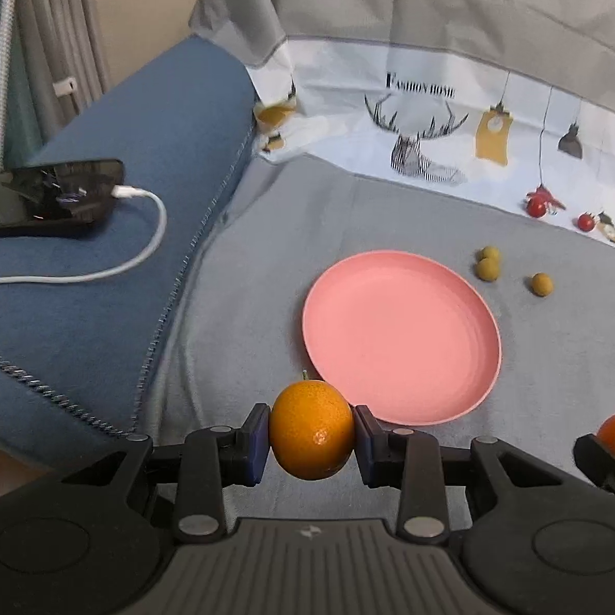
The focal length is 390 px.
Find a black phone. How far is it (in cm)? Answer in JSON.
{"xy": [52, 200], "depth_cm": 22.8}
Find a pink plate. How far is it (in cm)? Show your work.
Location: (396, 330)
Edge pixels: (311, 289), (493, 385)
Size in the image = √((493 - 311)² + (385 - 289)²) = 206 px
Actual size ≈ 20.0 cm
Depth = focal length × actual size / size in the image = 390 × 20.0 / 206 = 37.9 cm
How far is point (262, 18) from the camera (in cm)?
46.4
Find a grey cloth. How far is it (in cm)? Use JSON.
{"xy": [580, 363], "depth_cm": 37.2}
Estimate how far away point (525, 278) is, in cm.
44.5
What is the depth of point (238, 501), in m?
0.279
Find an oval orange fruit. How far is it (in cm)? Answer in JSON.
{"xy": [311, 419], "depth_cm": 12.9}
